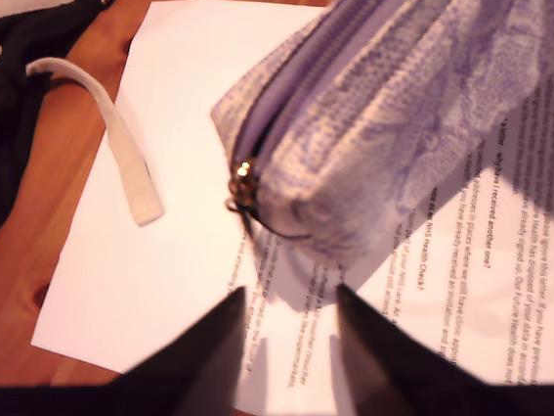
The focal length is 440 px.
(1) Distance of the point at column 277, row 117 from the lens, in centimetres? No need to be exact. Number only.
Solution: 11
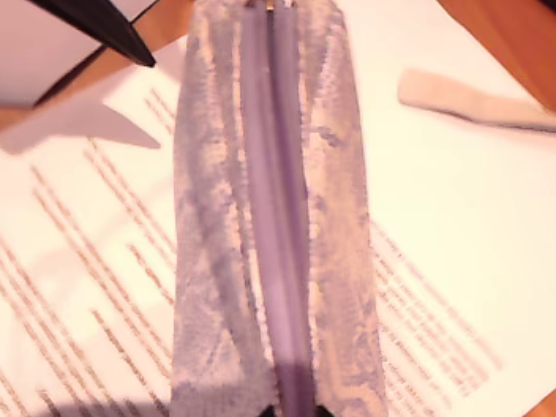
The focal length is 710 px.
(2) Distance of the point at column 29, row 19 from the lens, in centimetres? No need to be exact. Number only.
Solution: 32
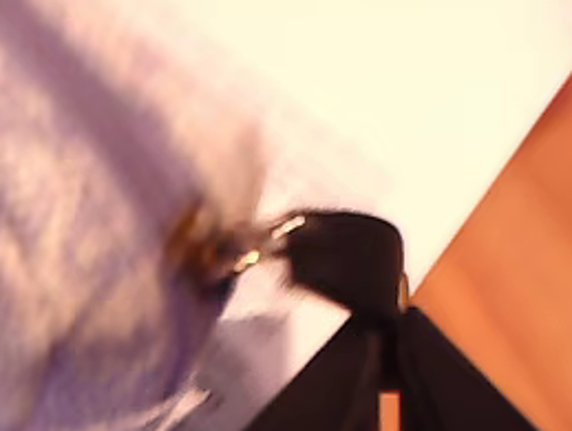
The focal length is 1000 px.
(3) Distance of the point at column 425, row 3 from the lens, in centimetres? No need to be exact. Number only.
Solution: 24
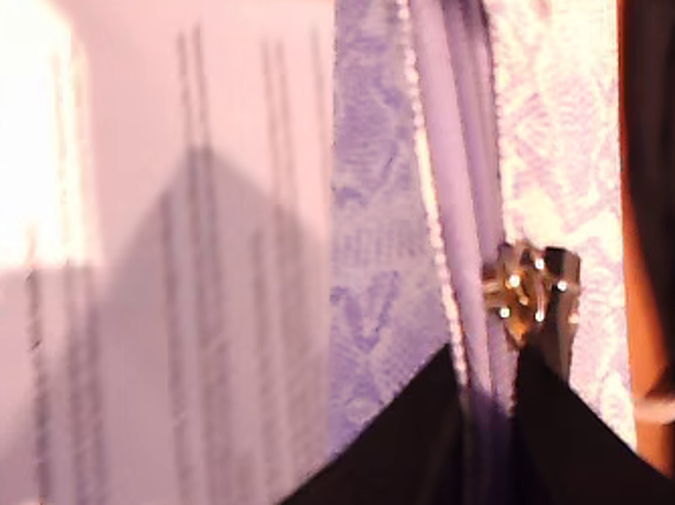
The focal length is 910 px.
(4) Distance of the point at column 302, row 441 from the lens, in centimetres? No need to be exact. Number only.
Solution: 27
